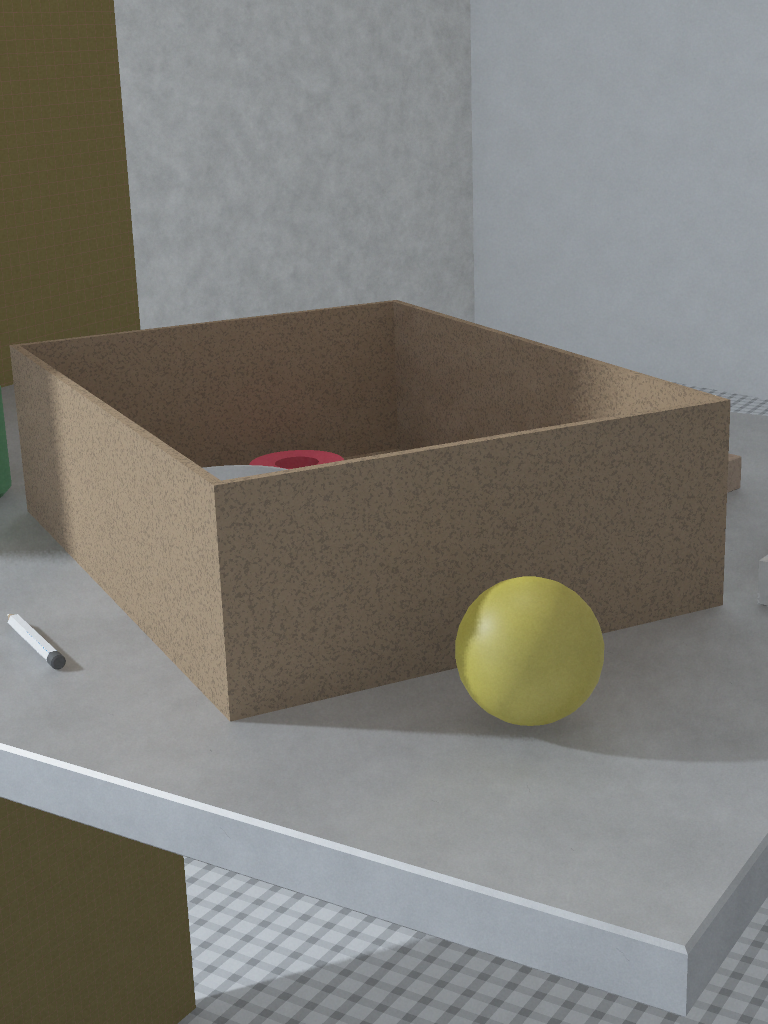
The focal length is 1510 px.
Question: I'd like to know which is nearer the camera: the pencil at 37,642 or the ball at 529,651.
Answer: The ball.

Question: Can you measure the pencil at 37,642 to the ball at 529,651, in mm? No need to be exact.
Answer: Best guess: 290mm.

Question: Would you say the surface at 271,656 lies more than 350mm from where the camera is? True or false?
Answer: true

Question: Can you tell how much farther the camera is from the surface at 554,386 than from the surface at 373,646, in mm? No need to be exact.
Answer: Roughly 211mm.

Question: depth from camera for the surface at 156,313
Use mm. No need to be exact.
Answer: About 4808mm.

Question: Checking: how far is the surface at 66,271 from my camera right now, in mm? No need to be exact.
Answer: Estimated at 1523mm.

